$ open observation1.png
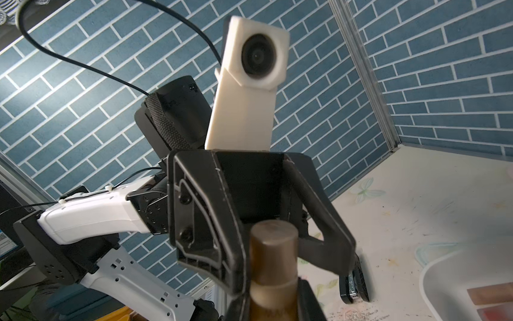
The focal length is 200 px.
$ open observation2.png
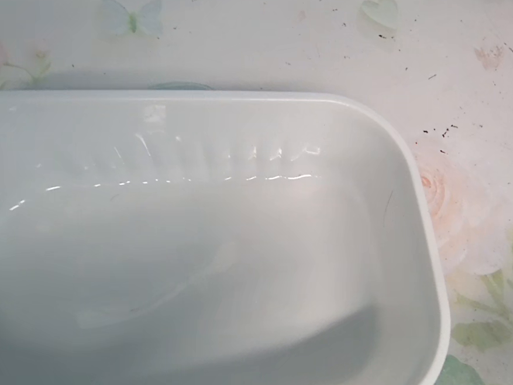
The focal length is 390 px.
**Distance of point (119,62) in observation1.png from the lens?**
0.586 m

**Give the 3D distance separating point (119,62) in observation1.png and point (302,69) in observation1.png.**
0.528 m

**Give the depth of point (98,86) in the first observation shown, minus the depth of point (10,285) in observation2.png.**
0.347 m

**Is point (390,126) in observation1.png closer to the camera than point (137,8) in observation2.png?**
No

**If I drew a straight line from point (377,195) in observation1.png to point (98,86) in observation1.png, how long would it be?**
0.834 m

